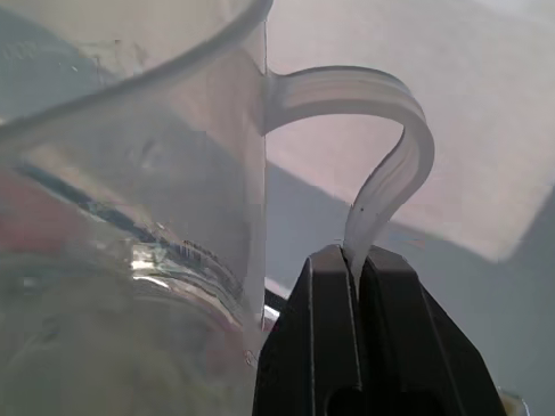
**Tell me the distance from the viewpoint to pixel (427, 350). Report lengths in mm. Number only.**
64

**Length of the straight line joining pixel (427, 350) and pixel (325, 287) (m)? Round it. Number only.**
0.02

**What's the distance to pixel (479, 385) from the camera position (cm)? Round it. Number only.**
6

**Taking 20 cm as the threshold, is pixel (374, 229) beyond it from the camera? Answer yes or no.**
no

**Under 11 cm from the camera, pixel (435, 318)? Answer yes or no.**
yes

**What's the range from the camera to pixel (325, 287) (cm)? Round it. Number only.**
7

